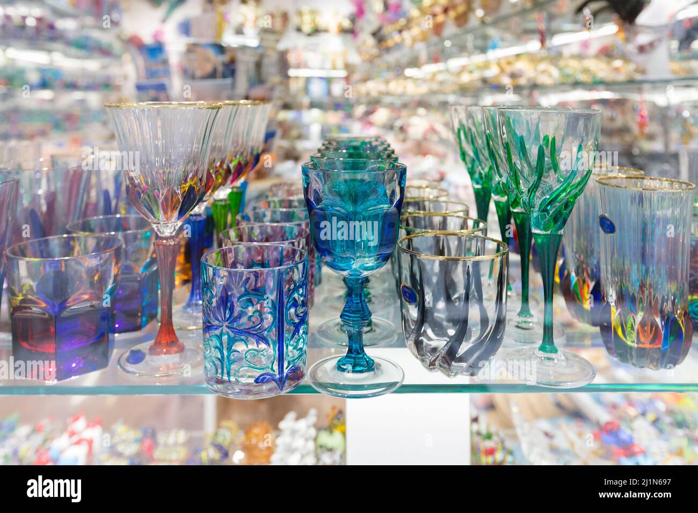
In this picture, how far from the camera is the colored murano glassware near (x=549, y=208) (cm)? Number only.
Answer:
66.3
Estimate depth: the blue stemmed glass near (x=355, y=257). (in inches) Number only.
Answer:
25.2
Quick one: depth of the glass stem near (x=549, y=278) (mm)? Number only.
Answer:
695
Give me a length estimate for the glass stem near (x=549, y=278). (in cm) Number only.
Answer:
9.7
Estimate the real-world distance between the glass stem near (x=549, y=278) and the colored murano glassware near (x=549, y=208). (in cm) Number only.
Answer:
6.4
